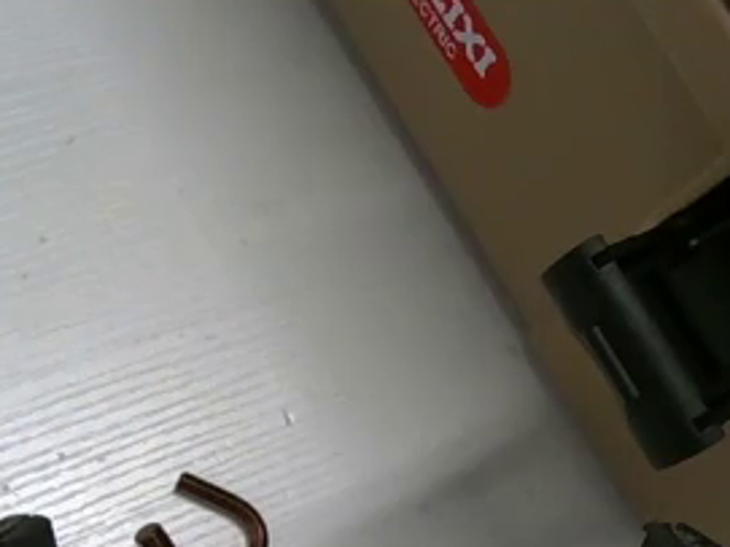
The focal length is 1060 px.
Comparing the spot at (335,130) and the spot at (545,95), the smaller distance from the camera belongs to the spot at (545,95).
Seen from the camera, the spot at (284,532) lies at a depth of 32.9 centimeters.
Of the spot at (200,365) and the spot at (270,17), the camera is closer to the spot at (200,365).
